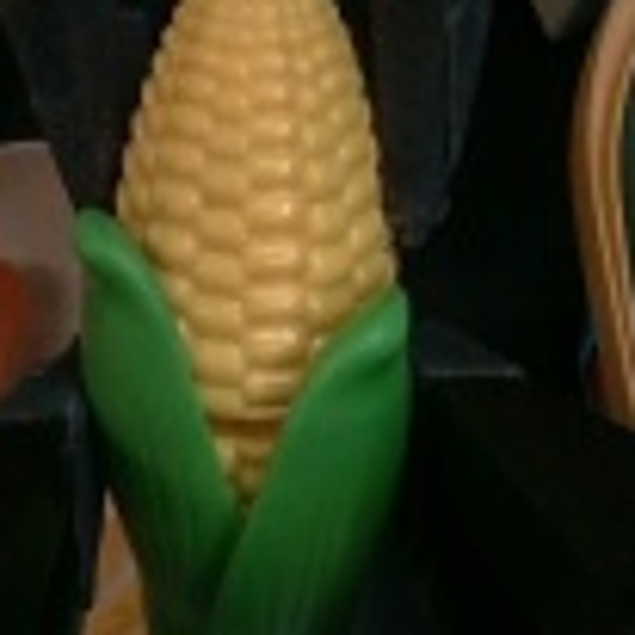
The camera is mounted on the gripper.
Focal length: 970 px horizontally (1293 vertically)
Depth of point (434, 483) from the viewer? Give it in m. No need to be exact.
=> 0.12 m from the camera.
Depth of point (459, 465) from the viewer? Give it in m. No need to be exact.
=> 0.11 m from the camera.
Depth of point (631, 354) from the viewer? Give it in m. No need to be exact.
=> 0.19 m from the camera.
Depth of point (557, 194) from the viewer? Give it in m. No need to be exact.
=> 0.33 m from the camera.
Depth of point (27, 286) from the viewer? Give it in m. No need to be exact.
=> 0.26 m from the camera.
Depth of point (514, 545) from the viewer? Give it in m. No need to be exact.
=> 0.10 m from the camera.
